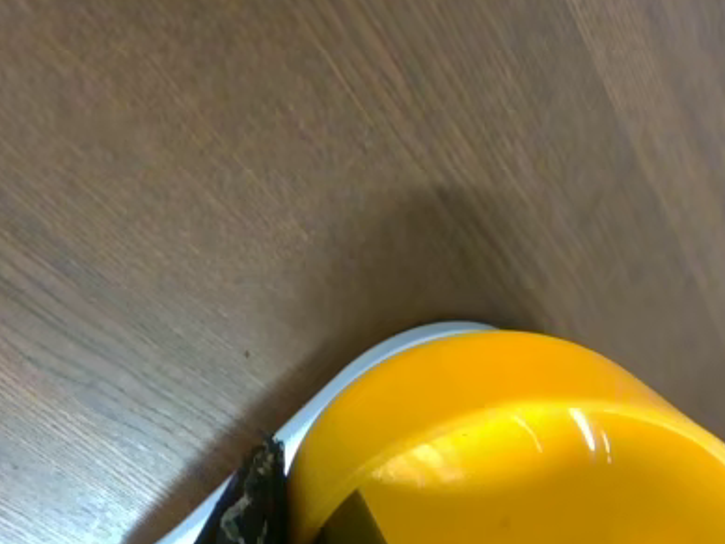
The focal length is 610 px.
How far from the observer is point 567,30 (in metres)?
0.29

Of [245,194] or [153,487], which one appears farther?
[153,487]

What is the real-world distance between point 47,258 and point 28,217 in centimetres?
1.7

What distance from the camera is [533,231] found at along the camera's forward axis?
12.42 inches

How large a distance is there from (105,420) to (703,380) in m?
0.37

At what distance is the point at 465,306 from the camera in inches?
12.30

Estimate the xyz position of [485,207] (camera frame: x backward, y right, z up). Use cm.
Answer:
(-29.9, 5.9, 3.1)

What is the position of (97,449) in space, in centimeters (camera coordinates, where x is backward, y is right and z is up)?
(-25.4, -11.5, -7.8)

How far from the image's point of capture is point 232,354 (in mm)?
267

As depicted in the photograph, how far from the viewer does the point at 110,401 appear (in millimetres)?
250

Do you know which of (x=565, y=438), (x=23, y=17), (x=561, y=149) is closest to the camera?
(x=565, y=438)

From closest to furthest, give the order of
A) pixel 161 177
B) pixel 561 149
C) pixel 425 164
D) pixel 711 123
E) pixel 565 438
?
1. pixel 565 438
2. pixel 161 177
3. pixel 425 164
4. pixel 561 149
5. pixel 711 123

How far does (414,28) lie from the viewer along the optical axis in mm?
256

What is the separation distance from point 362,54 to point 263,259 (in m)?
0.10

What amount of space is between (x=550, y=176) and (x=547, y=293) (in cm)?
6.4

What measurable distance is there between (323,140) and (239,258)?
0.06 m

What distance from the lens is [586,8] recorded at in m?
0.29

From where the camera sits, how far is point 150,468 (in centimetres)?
26.8

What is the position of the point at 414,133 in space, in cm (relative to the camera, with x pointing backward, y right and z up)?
(-27.1, 2.2, 6.1)

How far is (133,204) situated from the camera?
230 millimetres

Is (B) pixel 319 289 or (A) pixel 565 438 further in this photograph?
(B) pixel 319 289

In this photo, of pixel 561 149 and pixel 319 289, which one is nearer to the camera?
pixel 319 289

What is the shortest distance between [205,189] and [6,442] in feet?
0.44
